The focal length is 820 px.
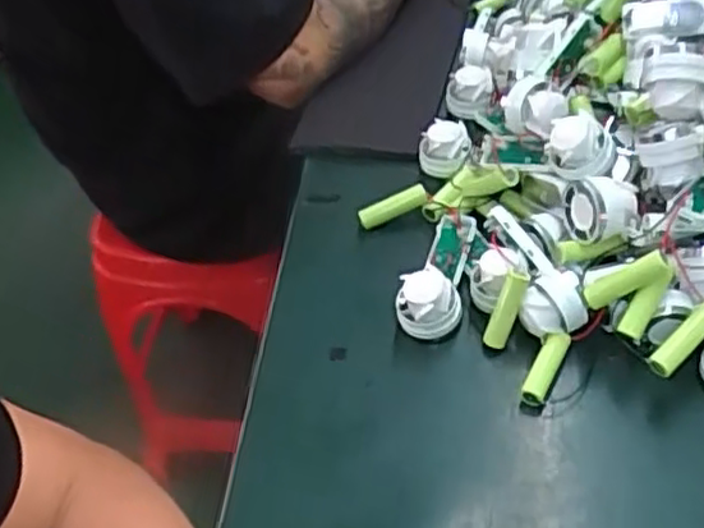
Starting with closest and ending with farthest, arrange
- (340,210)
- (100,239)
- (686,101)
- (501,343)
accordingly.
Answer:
(686,101)
(501,343)
(340,210)
(100,239)

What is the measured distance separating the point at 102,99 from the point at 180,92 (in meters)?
0.11

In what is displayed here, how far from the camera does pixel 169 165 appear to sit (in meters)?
0.88

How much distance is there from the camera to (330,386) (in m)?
0.51

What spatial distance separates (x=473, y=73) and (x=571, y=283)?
0.25m

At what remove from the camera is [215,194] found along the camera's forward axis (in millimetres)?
890

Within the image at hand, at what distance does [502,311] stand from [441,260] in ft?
0.19

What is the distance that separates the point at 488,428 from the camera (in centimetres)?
47.0

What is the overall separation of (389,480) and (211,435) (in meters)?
0.82

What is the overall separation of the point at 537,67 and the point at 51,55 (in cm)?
48.1

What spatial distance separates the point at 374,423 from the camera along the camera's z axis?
1.596ft

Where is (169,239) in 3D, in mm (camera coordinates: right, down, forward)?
(-215, -28, 1000)

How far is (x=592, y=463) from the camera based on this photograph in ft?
1.47

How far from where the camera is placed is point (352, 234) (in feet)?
1.98

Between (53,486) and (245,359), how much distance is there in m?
1.35

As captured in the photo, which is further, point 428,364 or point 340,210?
point 340,210

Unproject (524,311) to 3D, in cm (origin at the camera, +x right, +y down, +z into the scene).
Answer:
(10.7, 2.9, 49.7)

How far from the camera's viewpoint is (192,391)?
1748mm

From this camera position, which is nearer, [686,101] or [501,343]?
[686,101]

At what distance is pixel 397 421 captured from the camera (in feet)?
1.60

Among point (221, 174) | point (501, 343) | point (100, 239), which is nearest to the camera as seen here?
point (501, 343)

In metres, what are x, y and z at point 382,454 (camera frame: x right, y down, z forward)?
(0.018, 0.110, 0.470)
